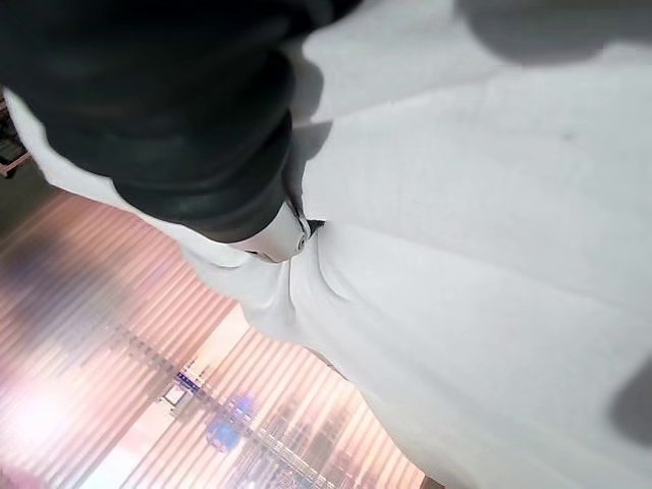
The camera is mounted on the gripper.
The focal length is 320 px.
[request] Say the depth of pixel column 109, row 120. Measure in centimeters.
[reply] 4.6
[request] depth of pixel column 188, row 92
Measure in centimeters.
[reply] 4.5
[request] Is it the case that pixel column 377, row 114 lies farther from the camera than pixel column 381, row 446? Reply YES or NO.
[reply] NO.
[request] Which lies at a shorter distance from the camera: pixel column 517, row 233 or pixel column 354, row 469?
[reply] pixel column 517, row 233
